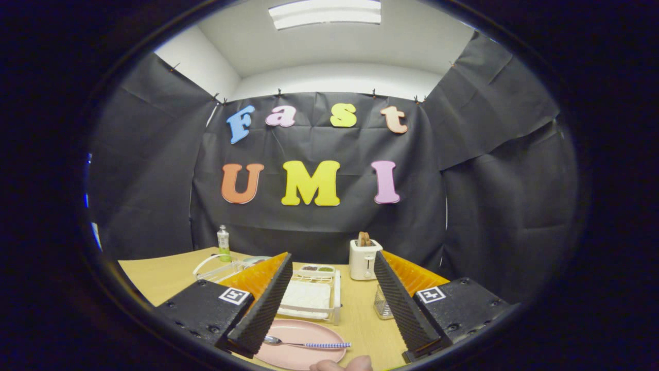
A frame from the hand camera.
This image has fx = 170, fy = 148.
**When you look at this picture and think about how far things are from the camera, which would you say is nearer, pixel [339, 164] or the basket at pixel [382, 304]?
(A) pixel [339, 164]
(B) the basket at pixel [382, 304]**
B

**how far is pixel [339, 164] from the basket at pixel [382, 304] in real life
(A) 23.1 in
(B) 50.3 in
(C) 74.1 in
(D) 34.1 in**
D

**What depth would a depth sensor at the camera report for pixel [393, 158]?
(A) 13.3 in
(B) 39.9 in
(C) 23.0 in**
B

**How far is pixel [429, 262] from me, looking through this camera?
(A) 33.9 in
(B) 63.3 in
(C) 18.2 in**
A

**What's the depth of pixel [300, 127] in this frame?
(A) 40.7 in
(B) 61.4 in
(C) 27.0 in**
A

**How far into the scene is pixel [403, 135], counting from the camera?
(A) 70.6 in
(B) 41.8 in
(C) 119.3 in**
B

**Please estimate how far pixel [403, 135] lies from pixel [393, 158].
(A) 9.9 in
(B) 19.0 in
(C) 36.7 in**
A

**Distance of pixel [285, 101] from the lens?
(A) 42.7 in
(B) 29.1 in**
A

